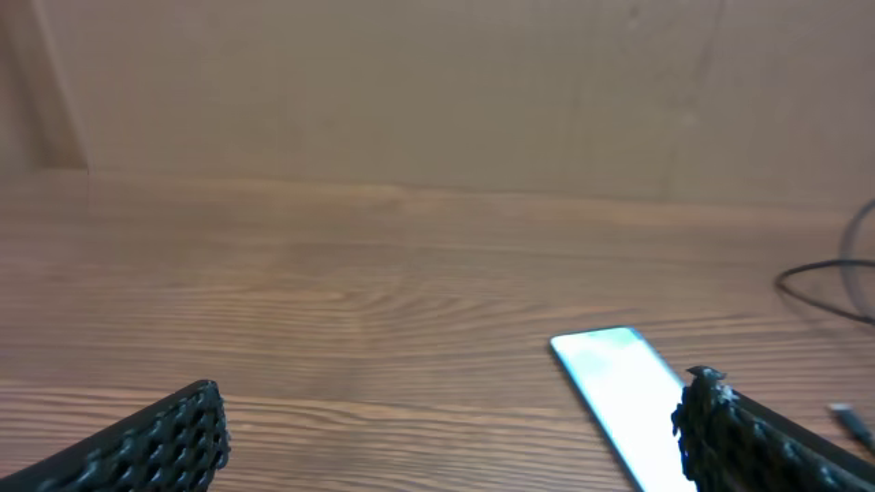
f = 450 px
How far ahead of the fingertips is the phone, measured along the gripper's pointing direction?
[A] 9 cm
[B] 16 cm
[B]
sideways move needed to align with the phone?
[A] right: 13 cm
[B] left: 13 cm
[A]
